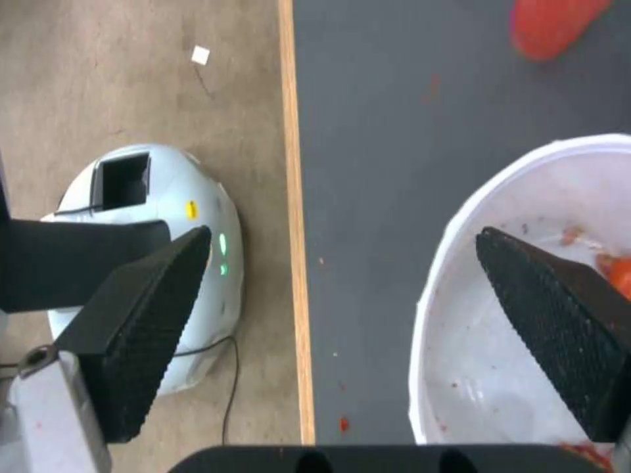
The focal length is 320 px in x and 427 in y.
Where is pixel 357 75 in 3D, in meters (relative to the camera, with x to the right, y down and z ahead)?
(0.042, -0.121, 0.319)

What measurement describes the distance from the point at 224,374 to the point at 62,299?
52.3cm

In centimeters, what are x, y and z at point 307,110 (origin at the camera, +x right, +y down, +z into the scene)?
(-0.9, -9.7, 32.7)

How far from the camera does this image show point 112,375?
6.9cm

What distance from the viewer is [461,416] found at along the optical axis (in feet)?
0.919

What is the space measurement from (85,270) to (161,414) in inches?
22.64

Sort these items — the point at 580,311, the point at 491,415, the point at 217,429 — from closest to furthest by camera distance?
the point at 580,311 < the point at 491,415 < the point at 217,429

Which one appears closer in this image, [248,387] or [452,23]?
[452,23]

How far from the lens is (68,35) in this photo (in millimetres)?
1307

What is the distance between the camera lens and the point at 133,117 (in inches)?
48.27

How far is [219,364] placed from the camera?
111.5 cm

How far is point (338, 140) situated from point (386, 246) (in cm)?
9.1

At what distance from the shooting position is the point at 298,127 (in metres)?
0.328

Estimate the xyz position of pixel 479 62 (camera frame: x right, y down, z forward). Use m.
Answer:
(0.156, -0.125, 0.301)

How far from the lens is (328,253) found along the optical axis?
31.1 centimetres

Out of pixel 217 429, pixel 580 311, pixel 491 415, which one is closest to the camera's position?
pixel 580 311

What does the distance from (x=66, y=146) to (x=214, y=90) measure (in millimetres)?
644

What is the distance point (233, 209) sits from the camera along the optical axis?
1.017 metres

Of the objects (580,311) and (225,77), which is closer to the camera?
(580,311)

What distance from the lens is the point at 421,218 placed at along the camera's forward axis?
0.978 ft

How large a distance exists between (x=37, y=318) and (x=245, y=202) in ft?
2.875

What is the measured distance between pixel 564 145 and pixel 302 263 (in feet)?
0.714

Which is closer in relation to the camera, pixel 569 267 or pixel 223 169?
pixel 569 267
